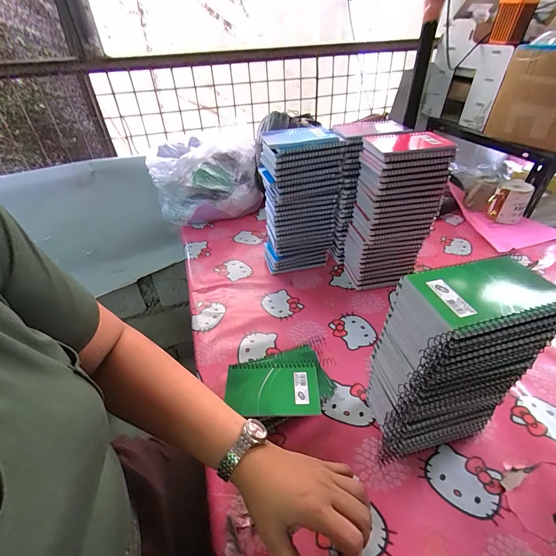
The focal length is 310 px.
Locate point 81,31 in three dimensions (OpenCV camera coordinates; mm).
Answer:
(-447, -563, 712)

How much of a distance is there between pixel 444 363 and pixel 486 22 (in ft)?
3.627

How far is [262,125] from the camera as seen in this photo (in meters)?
0.918

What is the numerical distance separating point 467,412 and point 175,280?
1.020 metres

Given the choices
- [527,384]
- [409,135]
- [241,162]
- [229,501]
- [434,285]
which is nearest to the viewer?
[434,285]

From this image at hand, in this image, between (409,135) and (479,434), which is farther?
(409,135)

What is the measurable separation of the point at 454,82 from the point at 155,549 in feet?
4.469

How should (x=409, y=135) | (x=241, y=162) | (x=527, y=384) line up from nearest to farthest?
(x=527, y=384), (x=409, y=135), (x=241, y=162)

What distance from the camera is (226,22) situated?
1.428m

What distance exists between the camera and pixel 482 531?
13.61 inches

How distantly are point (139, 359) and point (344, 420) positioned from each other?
292mm

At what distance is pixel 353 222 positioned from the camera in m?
0.656

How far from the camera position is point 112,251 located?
1021 mm

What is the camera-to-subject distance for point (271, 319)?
24.17 inches

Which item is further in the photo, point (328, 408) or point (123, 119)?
point (123, 119)

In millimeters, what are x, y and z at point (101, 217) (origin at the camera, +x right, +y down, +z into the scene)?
(-557, -190, 983)

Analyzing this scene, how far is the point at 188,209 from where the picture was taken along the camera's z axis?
2.876 ft

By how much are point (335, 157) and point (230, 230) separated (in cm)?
39.3

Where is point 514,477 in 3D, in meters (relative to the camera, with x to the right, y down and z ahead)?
(0.290, 0.245, 0.383)

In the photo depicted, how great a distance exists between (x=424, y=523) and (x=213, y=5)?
1.885 metres

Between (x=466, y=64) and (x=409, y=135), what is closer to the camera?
(x=409, y=135)

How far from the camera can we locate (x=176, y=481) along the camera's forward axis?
17.56 inches

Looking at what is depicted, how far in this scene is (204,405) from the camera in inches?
13.39
